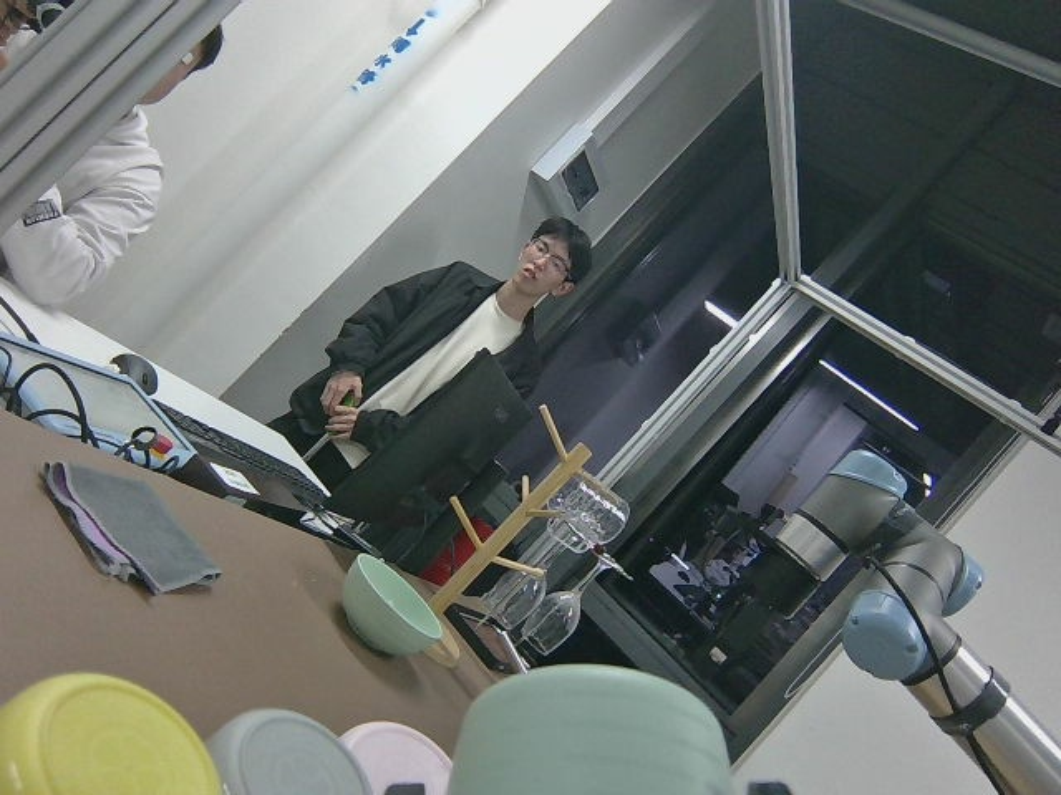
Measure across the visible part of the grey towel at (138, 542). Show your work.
Physical span ≈ 12.8 cm
Endpoints: (73, 465), (175, 587)
Span in pixels = √((175 − 73)² + (587 − 465)²) = 159 px
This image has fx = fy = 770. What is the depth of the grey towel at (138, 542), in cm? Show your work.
Depth = focal length × physical span / span in pixels = 770 × 12.8 / 159 = 62.0 cm
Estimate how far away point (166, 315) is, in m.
2.578
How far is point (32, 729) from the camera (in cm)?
15.8
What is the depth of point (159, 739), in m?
0.184
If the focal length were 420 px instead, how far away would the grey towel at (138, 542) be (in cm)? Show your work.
Depth = focal length × physical span / span in pixels = 420 × 12.8 / 159 = 33.8 cm
